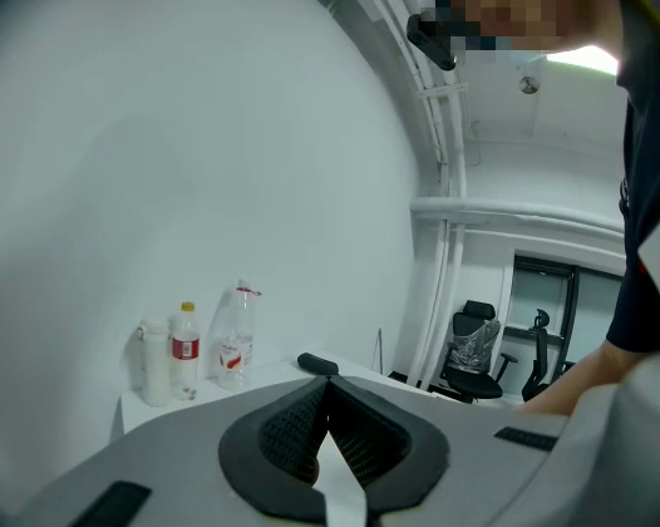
### Report the depth value at the spot at <257, 221>.
0.582 meters

### Report the depth value at the spot at <368, 180>.
1.159 meters

### Report the depth value at the spot at <170, 339>.
0.333 meters

### Report the depth value at the spot at <358, 161>.
1.043 meters

### Report the depth value at the spot at <420, 377>.
1.881 meters

### Report the depth value at the spot at <390, 310>.
1.761 meters

